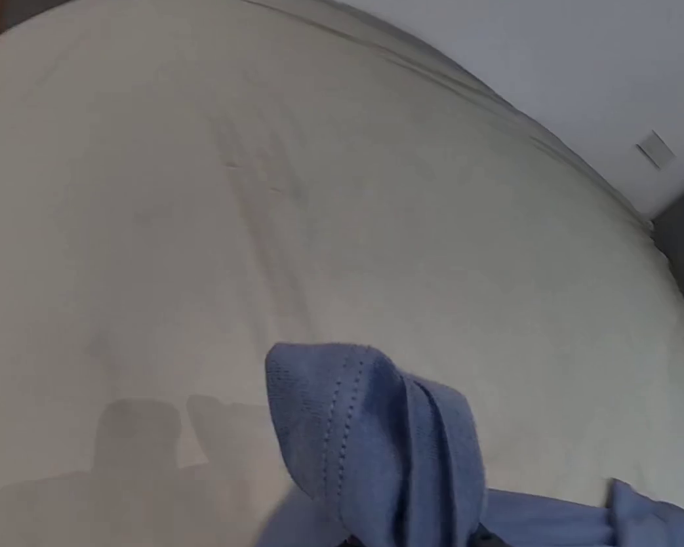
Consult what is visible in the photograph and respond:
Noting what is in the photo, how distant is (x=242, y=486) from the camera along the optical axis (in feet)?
0.670

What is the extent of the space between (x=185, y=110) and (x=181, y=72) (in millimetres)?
120

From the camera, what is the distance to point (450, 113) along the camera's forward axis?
0.778m

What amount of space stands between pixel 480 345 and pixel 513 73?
1.126 m

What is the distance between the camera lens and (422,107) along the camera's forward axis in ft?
2.379

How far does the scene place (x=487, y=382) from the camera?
0.335 meters

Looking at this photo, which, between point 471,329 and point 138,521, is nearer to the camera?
point 138,521

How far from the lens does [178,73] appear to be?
0.484m

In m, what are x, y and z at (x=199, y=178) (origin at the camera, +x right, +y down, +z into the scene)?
(-0.146, -0.100, 0.365)

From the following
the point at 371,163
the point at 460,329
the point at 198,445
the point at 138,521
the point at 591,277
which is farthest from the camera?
the point at 591,277

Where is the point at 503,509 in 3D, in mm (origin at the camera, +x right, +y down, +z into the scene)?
(121, 181, 227)

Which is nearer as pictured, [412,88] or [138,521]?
[138,521]

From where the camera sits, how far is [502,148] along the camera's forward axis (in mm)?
789

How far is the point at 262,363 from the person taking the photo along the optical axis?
26.8 centimetres

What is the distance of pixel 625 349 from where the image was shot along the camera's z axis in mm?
500

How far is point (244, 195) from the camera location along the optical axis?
1.217 ft

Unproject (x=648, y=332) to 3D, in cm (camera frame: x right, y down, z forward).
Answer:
(63.9, 9.5, 59.4)

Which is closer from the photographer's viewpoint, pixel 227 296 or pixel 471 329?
pixel 227 296

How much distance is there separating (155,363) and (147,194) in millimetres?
171

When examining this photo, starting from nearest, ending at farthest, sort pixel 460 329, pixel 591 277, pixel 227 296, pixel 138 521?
pixel 138 521 → pixel 227 296 → pixel 460 329 → pixel 591 277

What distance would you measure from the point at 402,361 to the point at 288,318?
0.344 ft

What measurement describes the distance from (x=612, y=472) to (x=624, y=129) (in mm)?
1317

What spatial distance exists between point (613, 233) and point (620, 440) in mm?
710
